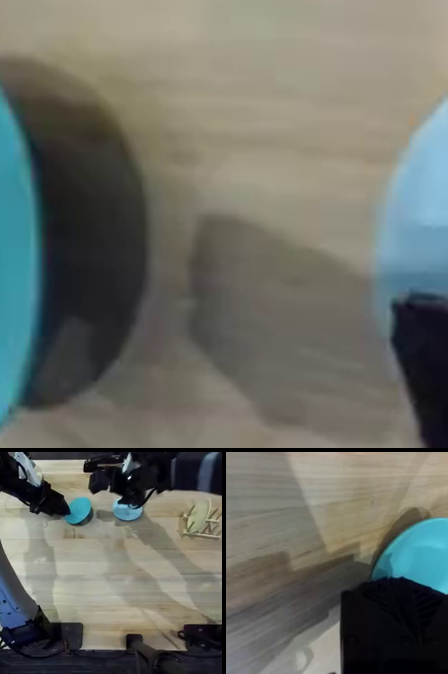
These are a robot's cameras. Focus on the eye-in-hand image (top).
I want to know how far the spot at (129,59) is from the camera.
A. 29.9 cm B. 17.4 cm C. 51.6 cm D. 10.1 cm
A
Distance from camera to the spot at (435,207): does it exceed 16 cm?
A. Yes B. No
A
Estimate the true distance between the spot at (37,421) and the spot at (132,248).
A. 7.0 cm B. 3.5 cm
A
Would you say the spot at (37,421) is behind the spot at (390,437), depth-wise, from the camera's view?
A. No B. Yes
B
